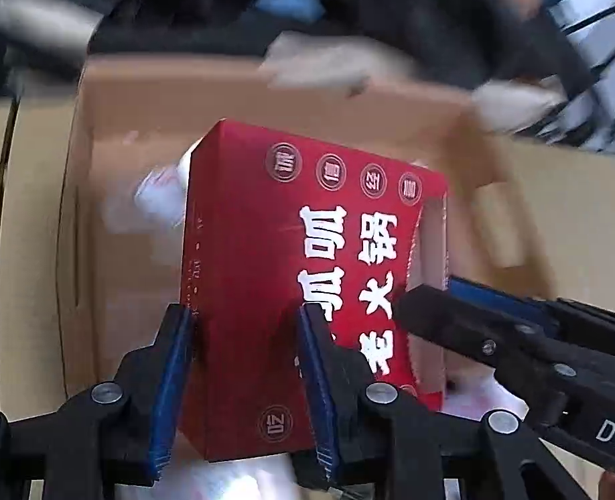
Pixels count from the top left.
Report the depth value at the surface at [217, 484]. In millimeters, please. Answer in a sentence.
The depth of the surface at [217, 484] is 169mm.
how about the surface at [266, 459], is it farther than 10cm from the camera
yes
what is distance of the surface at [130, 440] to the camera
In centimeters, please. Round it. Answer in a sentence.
Measured from the camera, the surface at [130, 440] is 6cm away.
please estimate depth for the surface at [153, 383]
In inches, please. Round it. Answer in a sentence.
The camera is separated from the surface at [153, 383] by 3in.
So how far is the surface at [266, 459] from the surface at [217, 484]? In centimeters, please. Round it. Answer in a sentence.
Measured in 3D, the distance from the surface at [266, 459] to the surface at [217, 484] is 3cm.
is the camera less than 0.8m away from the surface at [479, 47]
yes
